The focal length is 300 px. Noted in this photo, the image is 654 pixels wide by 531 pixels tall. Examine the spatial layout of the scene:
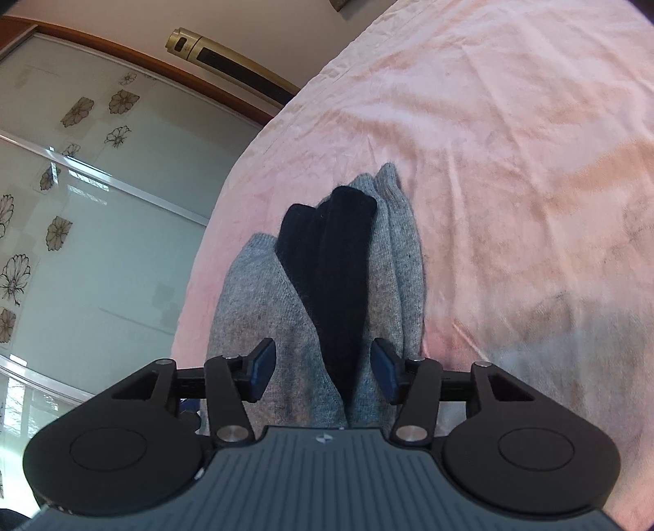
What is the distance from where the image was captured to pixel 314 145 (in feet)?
1.22

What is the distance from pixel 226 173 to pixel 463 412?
52.65 inches

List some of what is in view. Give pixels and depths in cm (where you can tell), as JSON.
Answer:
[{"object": "navy sock", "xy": [331, 262], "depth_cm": 17.2}, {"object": "grey sock", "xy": [262, 302]}]

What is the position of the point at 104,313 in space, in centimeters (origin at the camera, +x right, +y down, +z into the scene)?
(-69.0, 12.3, 77.4)

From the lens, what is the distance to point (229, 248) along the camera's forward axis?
0.52 m

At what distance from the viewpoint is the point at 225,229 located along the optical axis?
0.60 meters

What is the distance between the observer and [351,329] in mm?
132

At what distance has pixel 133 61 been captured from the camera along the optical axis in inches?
40.77

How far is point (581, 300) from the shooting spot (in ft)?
0.27

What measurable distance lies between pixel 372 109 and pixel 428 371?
273mm

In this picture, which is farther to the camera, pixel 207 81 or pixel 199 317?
pixel 207 81

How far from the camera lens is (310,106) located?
1.504 ft

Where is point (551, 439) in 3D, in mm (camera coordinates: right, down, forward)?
(50, 36, 45)

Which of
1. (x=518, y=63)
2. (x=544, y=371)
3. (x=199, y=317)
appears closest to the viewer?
(x=544, y=371)

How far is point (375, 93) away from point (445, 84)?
112mm

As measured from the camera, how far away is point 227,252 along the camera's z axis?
1.714 ft

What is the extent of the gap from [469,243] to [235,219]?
49.4 centimetres

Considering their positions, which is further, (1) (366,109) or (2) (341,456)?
(1) (366,109)
